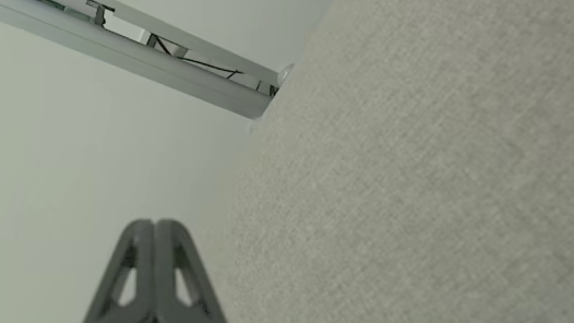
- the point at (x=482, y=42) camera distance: 22.7 cm
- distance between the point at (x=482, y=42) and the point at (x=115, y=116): 55.3 cm
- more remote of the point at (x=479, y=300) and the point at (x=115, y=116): the point at (x=115, y=116)
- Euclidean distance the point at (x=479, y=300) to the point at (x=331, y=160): 11.9 cm
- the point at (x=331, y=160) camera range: 28.5 cm
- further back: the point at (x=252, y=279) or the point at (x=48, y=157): the point at (x=48, y=157)
